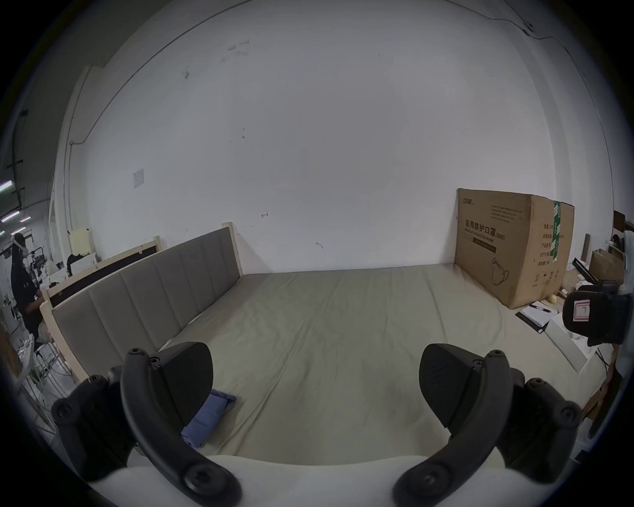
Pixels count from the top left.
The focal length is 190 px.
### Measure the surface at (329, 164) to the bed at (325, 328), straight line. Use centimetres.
~86.3 centimetres

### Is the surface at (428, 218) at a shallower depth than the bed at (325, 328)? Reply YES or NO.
NO.

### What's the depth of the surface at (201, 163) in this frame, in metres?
Depth: 1.084 metres.

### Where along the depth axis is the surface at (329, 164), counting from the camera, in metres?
Depth: 1.002 metres.

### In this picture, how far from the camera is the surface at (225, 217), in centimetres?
It's 118.4 centimetres away.

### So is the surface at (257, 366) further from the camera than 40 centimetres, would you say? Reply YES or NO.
YES.

